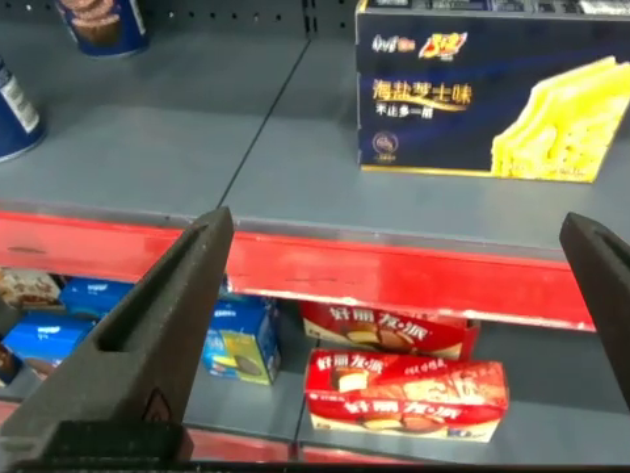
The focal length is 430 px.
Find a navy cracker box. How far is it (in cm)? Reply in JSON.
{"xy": [498, 79], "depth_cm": 23.6}
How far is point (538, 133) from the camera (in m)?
0.258
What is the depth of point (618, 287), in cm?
9.5
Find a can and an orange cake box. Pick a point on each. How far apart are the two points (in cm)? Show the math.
Can: pixel (104, 21), depth ≈ 39.5 cm
Orange cake box: pixel (376, 393), depth ≈ 48.4 cm
Offset in the image plane ≈ 45.4 cm
Depth offset = 48.4 − 39.5 = 8.9 cm
Total distance = √(offset in the image plane² + depth offset²) = √(45.4² + 8.9²) = 46.3 cm
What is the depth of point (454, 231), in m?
0.251
